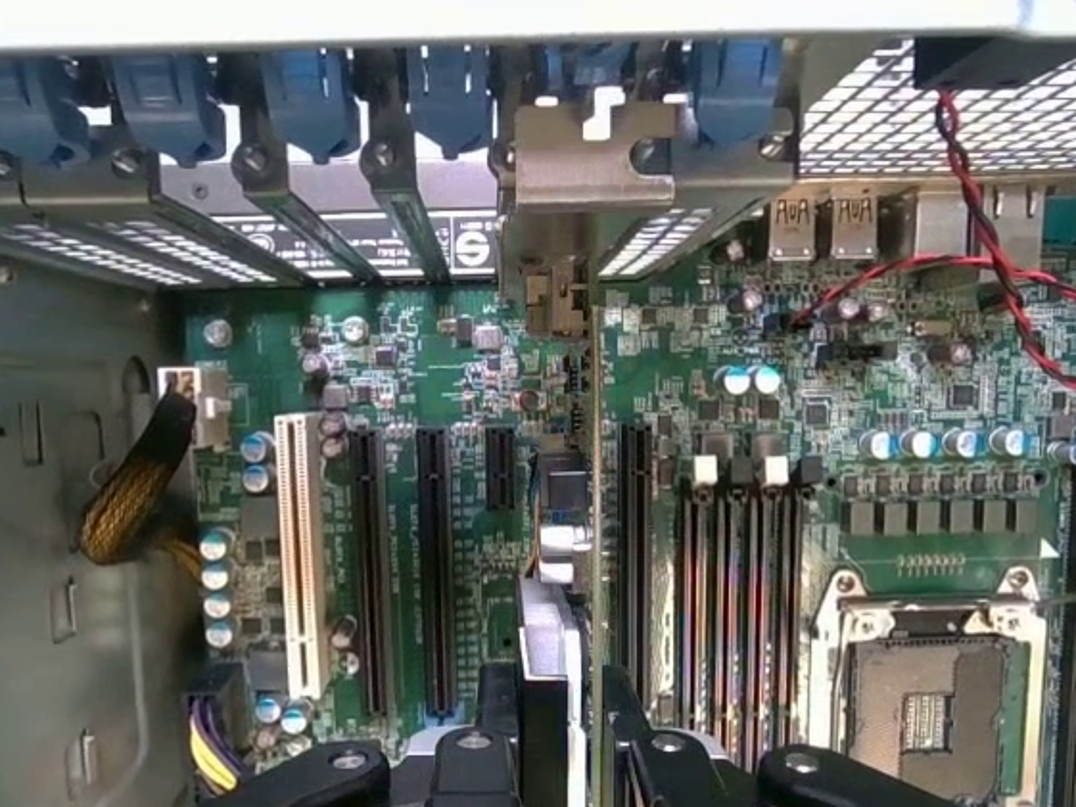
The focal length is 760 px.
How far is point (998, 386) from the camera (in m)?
0.231
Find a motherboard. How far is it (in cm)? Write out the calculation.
Pixel: (829, 528)
Edge pixels: (196, 484), (1065, 557)
Size in the image = √((1065 - 196)² + (557 - 484)²) = 872 px
Actual size ≈ 27.5 cm
Depth = focal length × actual size / size in the image = 760 × 27.5 / 872 = 24.0 cm
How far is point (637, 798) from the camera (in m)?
0.100
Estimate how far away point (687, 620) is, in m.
0.237
